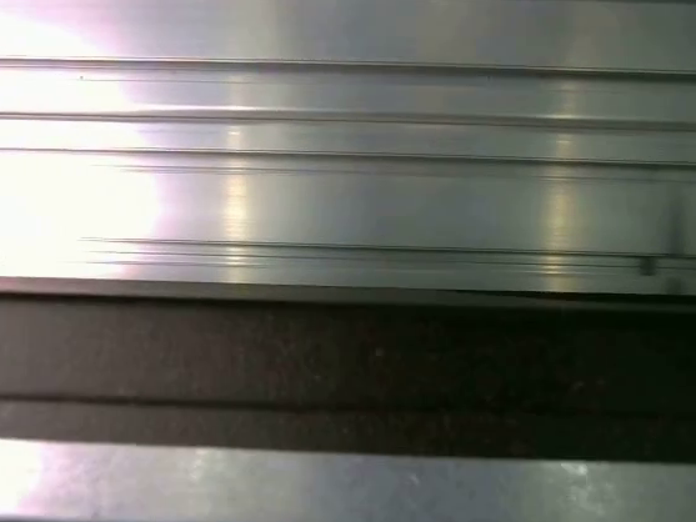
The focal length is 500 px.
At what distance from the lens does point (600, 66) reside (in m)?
0.213

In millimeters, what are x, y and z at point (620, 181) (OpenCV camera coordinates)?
(119, -35, 213)

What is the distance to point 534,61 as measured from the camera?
21.4cm

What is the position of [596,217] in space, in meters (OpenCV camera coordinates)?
(0.109, -0.019, 0.214)

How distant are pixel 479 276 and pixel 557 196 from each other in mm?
49

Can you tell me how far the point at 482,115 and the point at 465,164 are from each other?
0.074 feet

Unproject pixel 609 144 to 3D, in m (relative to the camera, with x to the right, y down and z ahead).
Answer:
(0.114, -0.051, 0.213)

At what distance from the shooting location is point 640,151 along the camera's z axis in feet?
0.696

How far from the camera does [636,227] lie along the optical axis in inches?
8.42

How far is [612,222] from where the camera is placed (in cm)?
21.4

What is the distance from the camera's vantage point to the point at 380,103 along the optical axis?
0.216 meters

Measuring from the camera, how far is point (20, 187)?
22.2 centimetres

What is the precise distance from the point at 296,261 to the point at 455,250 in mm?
70

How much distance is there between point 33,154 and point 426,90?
178 mm

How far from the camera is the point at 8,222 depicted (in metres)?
0.223

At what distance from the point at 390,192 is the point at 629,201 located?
10.4cm

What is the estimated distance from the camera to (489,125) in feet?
0.704

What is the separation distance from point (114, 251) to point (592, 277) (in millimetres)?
215
